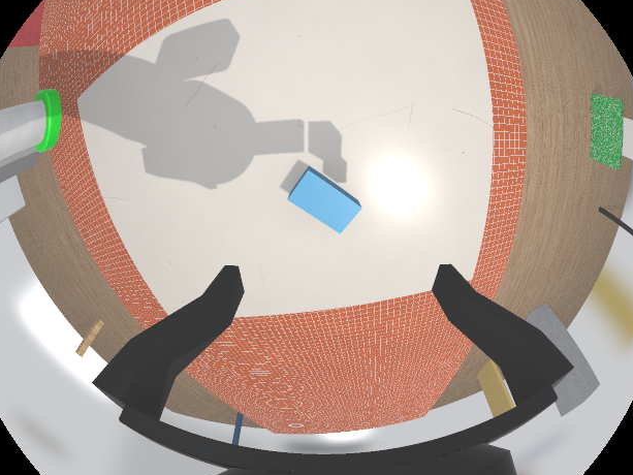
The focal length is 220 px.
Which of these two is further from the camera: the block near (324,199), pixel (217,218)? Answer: Pixel (217,218).
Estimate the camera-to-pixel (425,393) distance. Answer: 43.8 cm.
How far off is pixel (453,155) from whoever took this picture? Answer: 16.6 cm.
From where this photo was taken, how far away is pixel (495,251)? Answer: 21.8 cm.
